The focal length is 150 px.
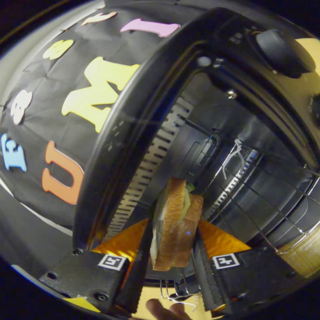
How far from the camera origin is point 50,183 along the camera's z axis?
0.577m

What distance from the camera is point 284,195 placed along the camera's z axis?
0.119 m

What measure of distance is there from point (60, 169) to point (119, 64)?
57.6cm

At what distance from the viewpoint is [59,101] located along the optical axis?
20.19 inches

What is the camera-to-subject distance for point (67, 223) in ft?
2.024

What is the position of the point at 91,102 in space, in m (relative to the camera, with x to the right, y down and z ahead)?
(-0.276, -0.261, 0.494)

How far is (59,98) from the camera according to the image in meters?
0.511

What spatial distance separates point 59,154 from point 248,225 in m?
0.705

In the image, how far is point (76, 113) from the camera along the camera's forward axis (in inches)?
20.05

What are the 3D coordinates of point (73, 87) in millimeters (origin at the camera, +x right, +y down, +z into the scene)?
(-401, -381, 496)

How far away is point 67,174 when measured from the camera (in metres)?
0.554

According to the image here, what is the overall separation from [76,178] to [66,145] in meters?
0.169

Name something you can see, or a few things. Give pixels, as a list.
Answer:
- boxy metal toaster oven (196,111)
- sandwich (175,222)

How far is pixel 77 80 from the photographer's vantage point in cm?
48.9

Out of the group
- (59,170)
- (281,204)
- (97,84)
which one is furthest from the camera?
(59,170)

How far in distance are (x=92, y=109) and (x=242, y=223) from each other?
0.606 metres

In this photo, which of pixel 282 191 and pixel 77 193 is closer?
pixel 282 191

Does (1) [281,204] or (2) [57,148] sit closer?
(1) [281,204]
